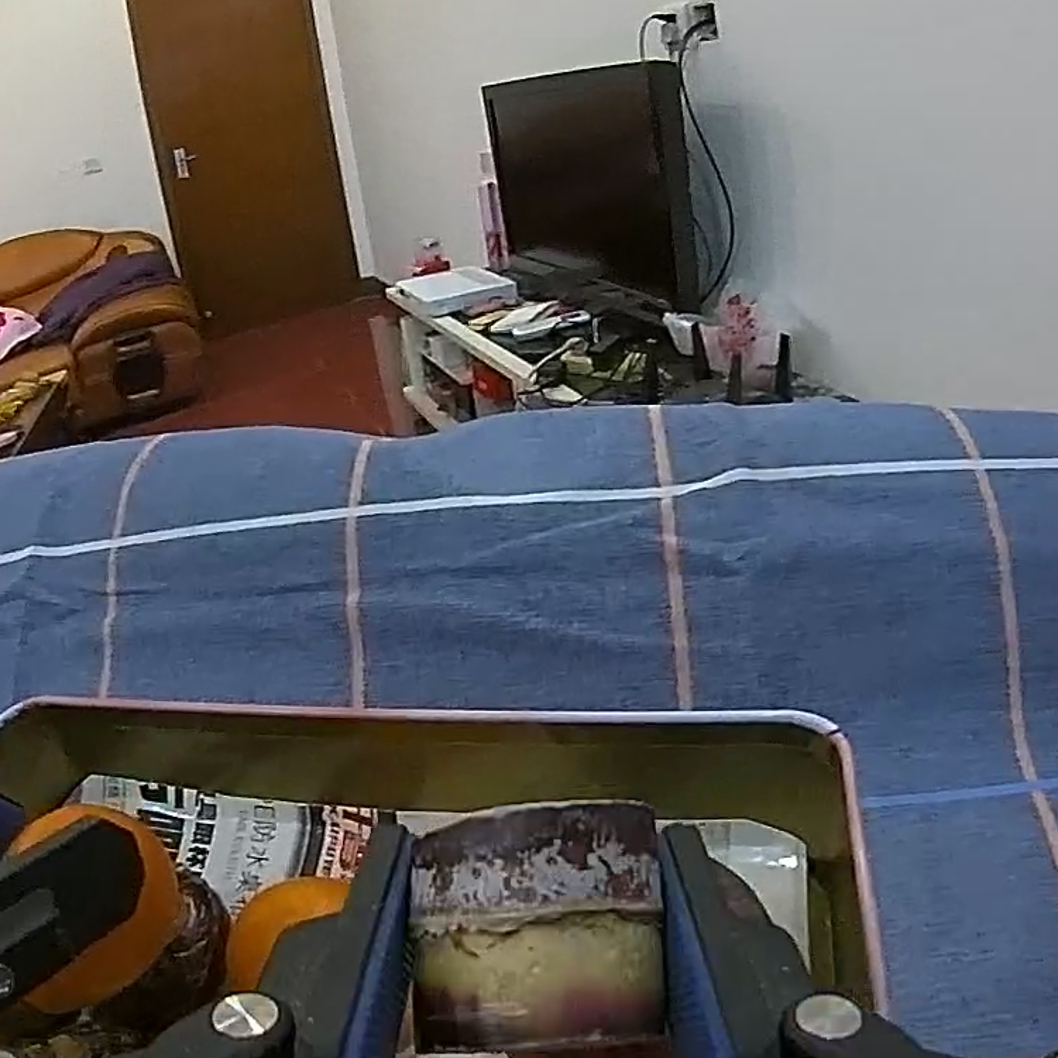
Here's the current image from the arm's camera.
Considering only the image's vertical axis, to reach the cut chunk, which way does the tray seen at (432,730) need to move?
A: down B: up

A

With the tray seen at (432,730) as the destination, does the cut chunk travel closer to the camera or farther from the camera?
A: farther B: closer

A

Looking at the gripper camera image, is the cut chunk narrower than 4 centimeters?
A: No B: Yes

B

